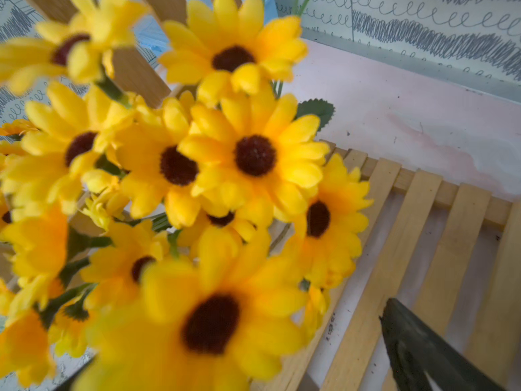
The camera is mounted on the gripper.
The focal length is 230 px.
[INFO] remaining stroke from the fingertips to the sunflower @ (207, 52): 0.033 meters.
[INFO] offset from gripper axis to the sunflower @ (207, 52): 0.024 meters to the left, 0.092 meters up.
